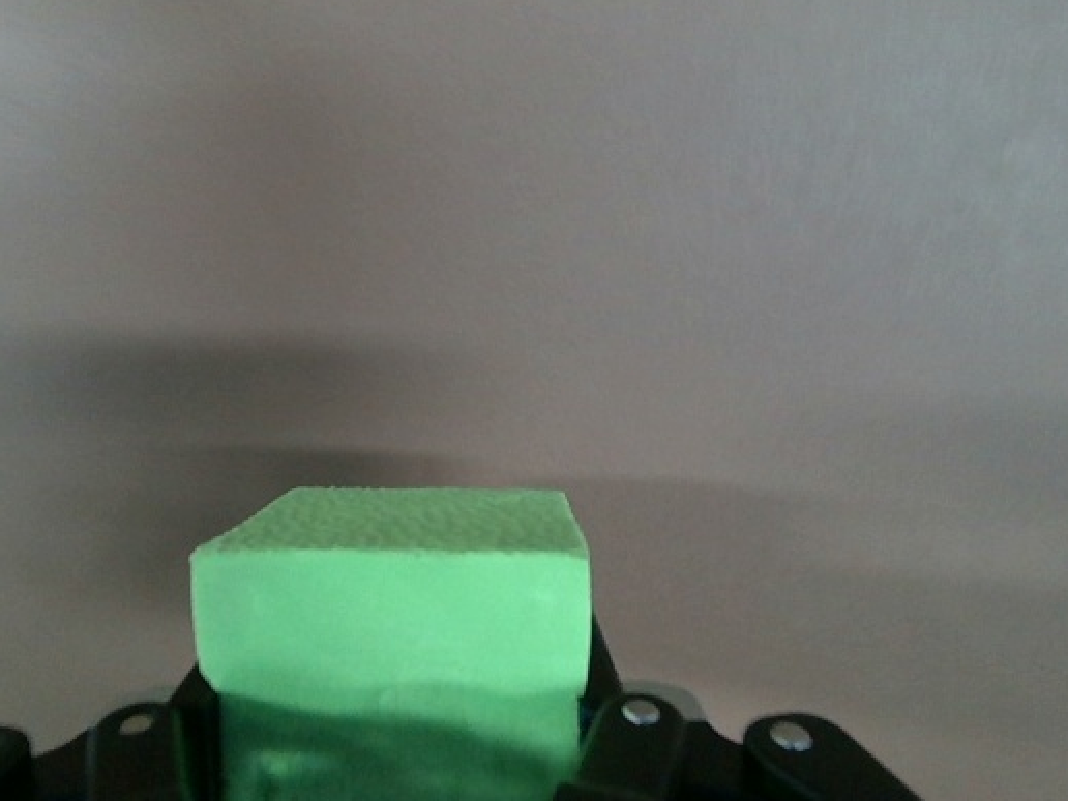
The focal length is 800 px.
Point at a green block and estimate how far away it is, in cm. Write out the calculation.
Pixel: (394, 636)
Edges: (199, 661), (586, 661)
Span in pixels = 586 − 199 = 387 px
Real span ≈ 5.8 cm
Distance from the camera = focal length × real span / span in pixels = 800 × 5.8 / 387 = 12.0 cm
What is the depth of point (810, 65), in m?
0.248
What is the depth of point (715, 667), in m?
0.273
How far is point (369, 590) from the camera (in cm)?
11.6
